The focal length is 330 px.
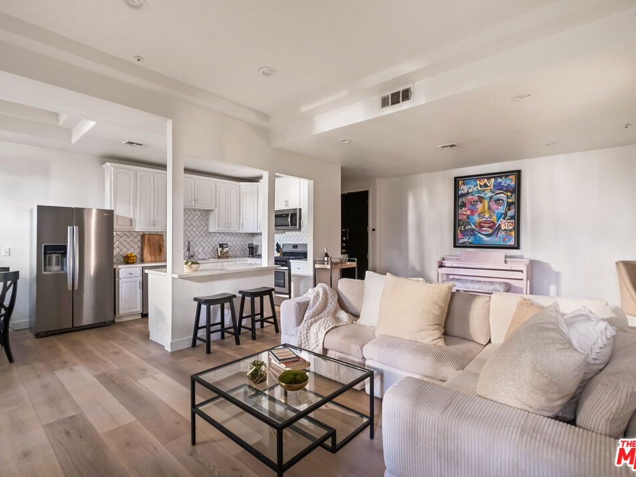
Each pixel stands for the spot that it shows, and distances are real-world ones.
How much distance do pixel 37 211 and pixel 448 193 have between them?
6.12 metres

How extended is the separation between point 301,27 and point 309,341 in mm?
2434

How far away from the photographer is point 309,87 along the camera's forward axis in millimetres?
3337

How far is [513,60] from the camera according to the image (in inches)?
101

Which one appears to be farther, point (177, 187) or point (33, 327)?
point (33, 327)

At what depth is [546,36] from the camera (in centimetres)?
243

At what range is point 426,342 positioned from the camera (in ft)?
7.82

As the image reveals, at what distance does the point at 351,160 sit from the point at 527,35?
3.04 metres

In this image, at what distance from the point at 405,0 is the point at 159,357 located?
3620mm

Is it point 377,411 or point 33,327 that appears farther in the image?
point 33,327

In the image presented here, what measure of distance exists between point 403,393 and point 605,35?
2629mm

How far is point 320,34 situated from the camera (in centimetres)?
250

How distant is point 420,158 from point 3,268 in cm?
572

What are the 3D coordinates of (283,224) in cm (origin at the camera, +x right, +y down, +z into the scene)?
(-67, -27, 639)

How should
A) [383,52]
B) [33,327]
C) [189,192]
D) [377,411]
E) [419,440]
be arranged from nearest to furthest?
[419,440]
[377,411]
[383,52]
[33,327]
[189,192]

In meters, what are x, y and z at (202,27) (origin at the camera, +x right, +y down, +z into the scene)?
(-0.84, -1.53, 2.40)

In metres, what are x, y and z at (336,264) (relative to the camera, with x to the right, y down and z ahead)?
(0.27, 0.41, 5.18)

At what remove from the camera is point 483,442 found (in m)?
1.14

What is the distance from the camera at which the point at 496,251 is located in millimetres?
5490

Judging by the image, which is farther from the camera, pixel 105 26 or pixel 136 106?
pixel 136 106

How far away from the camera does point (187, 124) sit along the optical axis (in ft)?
11.8

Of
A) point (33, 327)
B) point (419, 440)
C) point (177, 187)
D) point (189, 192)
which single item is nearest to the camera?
point (419, 440)

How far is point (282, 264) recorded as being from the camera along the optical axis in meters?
6.02
